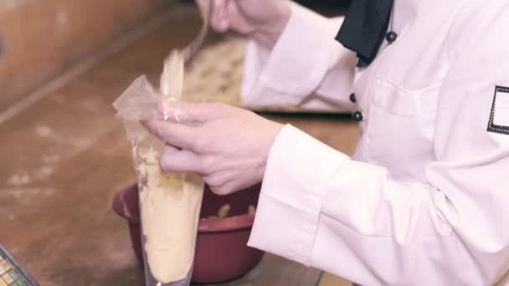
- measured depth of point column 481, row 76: 1207 mm
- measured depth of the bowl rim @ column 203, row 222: 1413 mm
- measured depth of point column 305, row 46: 1670 mm
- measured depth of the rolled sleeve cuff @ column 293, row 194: 1294 mm
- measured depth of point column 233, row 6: 1670 mm
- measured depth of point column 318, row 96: 1717 mm
